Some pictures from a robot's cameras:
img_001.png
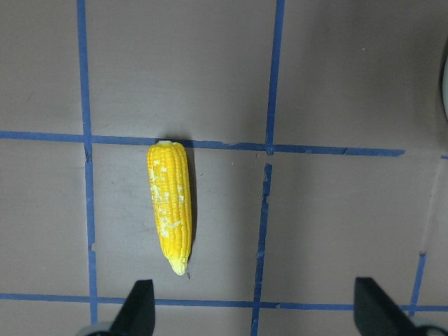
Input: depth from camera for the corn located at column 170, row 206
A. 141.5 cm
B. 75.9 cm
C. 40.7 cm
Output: C.
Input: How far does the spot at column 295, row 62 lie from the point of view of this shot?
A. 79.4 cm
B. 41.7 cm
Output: B.
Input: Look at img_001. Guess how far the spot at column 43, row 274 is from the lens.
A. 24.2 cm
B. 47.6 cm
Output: B.
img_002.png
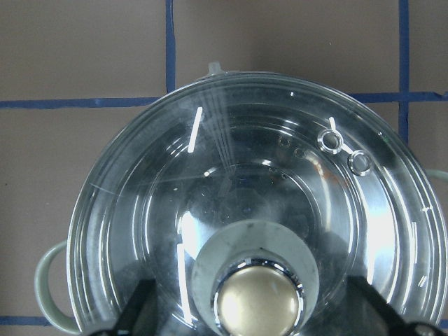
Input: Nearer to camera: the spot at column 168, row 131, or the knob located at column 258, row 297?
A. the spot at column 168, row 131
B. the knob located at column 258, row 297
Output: B.
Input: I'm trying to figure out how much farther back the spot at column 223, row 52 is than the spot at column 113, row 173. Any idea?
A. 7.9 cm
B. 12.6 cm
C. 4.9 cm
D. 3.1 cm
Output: B.
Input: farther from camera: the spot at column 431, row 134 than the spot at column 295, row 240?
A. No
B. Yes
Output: B.
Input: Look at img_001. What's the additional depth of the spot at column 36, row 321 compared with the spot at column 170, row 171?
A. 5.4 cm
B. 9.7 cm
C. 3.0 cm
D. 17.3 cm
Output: B.
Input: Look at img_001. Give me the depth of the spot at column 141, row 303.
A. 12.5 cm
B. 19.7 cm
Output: A.
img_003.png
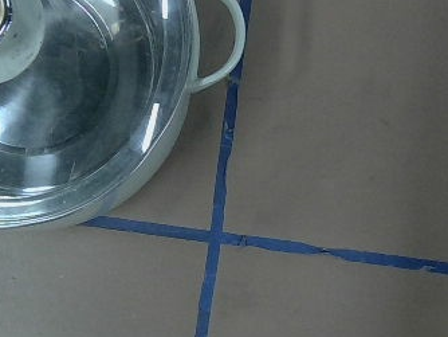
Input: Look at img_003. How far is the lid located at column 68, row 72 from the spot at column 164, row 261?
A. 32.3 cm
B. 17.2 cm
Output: B.
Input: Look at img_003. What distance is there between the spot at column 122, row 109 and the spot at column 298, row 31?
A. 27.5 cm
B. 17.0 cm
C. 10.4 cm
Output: B.
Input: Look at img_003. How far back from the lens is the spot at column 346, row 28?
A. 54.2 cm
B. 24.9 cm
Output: A.
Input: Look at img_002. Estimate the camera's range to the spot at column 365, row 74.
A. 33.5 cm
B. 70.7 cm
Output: A.
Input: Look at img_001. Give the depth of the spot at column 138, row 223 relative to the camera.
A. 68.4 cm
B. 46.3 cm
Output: B.
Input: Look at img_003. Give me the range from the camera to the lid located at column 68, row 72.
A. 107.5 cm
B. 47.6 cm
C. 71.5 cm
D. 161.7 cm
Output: B.
